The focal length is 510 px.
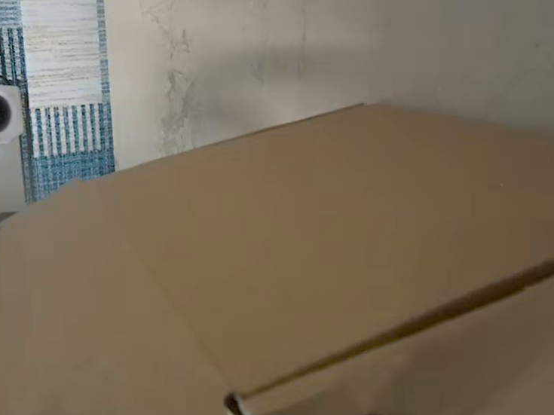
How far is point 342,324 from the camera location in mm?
110

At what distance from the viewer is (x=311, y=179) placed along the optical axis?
18.9 cm

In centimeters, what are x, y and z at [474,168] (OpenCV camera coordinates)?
(6.3, -1.3, 18.7)

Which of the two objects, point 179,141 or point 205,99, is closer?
point 205,99

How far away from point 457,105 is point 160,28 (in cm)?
33.5

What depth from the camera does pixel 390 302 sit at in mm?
117

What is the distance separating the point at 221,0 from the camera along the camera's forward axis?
384 millimetres

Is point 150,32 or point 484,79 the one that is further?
point 150,32

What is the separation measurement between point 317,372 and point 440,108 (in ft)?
0.589

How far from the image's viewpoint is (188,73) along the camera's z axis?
1.482ft

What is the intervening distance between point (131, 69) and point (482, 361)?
1.776 ft

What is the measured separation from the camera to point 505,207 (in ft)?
0.519

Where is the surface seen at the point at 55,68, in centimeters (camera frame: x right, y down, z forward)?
(-32.1, -18.9, 67.9)

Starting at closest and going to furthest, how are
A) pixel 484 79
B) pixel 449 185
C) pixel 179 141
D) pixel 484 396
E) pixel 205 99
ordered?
pixel 484 396
pixel 449 185
pixel 484 79
pixel 205 99
pixel 179 141

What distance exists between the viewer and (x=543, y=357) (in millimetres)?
128

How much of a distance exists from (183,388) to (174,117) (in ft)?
1.372

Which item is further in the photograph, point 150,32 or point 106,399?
point 150,32

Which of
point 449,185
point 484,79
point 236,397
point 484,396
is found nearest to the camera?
point 236,397

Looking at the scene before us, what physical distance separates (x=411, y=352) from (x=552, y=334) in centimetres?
4.1

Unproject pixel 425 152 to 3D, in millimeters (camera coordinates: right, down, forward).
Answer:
(53, -20, 205)

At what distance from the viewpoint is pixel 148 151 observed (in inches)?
22.57

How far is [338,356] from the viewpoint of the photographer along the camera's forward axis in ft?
0.336

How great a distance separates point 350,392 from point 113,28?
1.990 ft
